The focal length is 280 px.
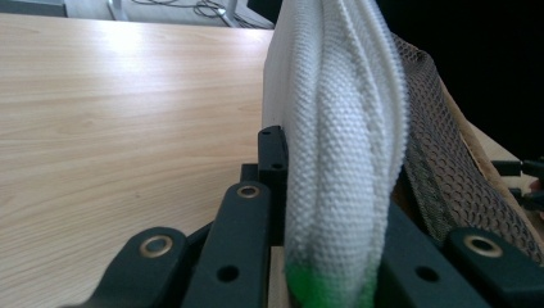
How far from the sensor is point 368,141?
0.216ft

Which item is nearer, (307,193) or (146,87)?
(307,193)

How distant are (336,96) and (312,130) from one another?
0.40 inches

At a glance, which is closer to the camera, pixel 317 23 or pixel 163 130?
pixel 317 23

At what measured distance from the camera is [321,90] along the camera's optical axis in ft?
0.232

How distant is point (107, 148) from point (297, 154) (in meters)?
0.228

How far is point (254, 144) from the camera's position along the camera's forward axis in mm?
307

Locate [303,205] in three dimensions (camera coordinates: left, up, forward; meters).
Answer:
(-0.007, -0.012, 0.066)

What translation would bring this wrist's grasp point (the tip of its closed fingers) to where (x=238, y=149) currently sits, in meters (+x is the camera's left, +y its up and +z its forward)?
(0.046, 0.007, 0.181)

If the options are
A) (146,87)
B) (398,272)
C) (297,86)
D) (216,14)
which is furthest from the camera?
(216,14)

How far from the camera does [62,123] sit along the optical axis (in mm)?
244

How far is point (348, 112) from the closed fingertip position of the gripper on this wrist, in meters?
0.047

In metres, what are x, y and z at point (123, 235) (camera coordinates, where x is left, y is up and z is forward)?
(0.106, -0.058, 0.197)

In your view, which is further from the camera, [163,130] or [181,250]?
[163,130]

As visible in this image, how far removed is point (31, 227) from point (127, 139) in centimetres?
10.0

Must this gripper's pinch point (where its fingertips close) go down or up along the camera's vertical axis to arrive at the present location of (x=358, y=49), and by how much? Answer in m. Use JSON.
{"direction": "up", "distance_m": 0.029}

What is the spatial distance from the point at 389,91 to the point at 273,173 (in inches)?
1.61

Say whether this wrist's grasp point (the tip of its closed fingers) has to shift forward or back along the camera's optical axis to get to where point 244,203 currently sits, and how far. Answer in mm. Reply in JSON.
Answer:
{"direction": "back", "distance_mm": 37}

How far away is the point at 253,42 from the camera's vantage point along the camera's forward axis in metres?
0.483

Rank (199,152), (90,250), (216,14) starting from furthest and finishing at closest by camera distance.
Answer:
1. (216,14)
2. (199,152)
3. (90,250)

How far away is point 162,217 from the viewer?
21.5 centimetres

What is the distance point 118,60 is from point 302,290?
355 millimetres

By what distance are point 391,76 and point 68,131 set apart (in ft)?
0.881

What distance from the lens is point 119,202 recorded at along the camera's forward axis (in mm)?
212

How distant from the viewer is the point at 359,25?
7.4cm

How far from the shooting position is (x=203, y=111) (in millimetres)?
317

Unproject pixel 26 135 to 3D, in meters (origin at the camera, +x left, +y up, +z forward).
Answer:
(0.200, 0.015, 0.225)
